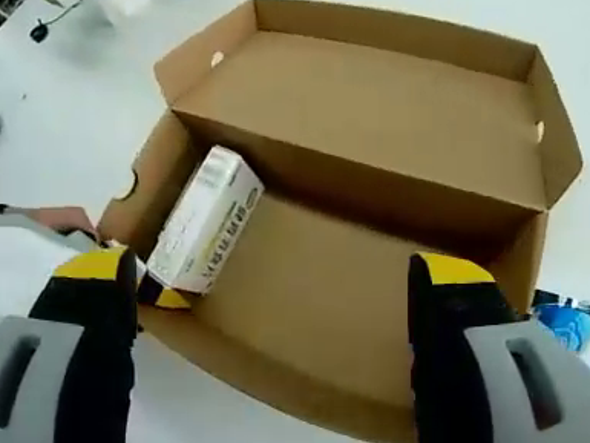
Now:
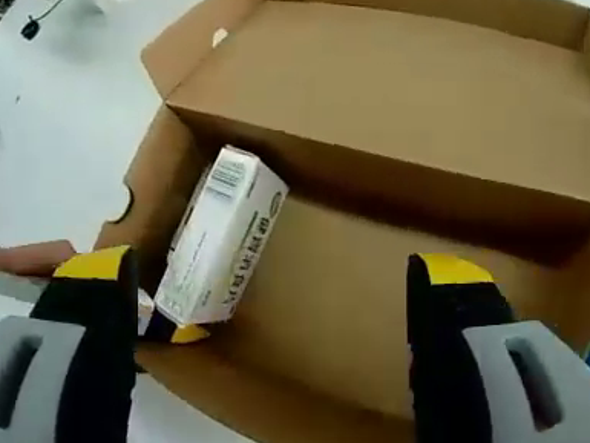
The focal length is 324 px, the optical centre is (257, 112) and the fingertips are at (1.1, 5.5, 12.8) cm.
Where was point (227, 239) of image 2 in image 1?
[210, 219]
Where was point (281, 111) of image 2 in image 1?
[266, 119]
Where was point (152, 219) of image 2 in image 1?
[151, 202]
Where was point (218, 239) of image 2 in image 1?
[203, 219]
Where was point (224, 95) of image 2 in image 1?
[220, 105]
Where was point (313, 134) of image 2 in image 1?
[291, 139]
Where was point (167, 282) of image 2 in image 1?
[158, 251]
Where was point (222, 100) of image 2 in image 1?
[218, 109]
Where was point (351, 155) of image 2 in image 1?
[319, 159]
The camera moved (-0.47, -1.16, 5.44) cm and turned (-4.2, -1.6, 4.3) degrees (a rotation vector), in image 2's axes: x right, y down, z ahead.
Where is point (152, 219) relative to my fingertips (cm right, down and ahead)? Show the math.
Match in image 1: (151, 202)
Lens distortion: small
Corrected for the turn = (151, 202) rotated by (4.2, 1.6, -4.3) degrees = (169, 183)
Disparity in y = 183 - 219 = -36 px
Pixels from centre = 183 - 112 = 71 px
Depth = (focal length × move down - pixels from centre × move ahead) / disparity = (324 × (-1.16) - 71 × 5.44) / (-36) = (-375.84 - 386.24) / (-36) = -762.08 / (-36) = 21.2 cm
Right of the camera ≈ -7.4 cm
Down from the camera ≈ 7.7 cm
From the fingertips = (right, down, depth) - fingertips = (-7.4, 7.7, 21.2) - (1.1, 5.5, 12.8) = (-8.5, 2.2, 8.4) cm
Between the fingers? no
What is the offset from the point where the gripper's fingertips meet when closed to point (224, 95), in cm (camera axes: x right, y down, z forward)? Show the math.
Match in image 1: (220, 105)
Lens distortion: small
Corrected for the turn = (220, 105) rotated by (4.2, 1.6, -4.3) degrees = (228, 84)
Disparity in y = 84 - 95 = -11 px
Pixels from centre = 84 - 112 = -28 px
Depth = (focal length × move down - pixels from centre × move ahead) / disparity = (324 × (-1.16) - (-28) × 5.44) / (-11) = (-375.84 - (-152.32)) / (-11) = -223.52 / (-11) = 20.3 cm
Right of the camera = (x - centre x) × depth / focal length = (224 - 257) × 20.3 / 324 = -2.1 cm
Down from the camera = (y - centre y) × depth / focal length = (95 - 112) × 20.3 / 324 = -1.1 cm
From the fingertips = (right, down, depth) - fingertips = (-2.1, -1.1, 20.3) - (1.1, 5.5, 12.8) = (-3.2, -6.6, 7.5) cm
Between the fingers? no
